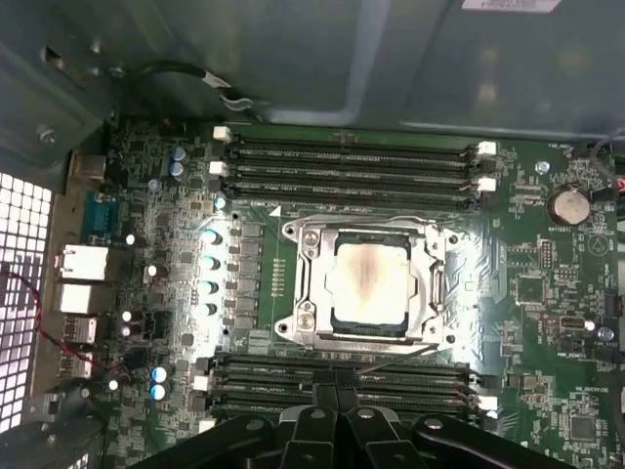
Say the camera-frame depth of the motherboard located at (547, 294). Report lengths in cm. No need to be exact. It's roughly 22 centimetres from the lens.
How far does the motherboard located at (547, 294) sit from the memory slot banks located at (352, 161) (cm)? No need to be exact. Straight line: 14 centimetres.
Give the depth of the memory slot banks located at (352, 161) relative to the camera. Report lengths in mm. Its depth is about 228 millimetres.
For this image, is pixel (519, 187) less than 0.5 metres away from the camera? yes
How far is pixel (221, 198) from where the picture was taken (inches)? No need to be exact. That's 9 inches.
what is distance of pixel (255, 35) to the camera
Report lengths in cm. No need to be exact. Around 16 centimetres.
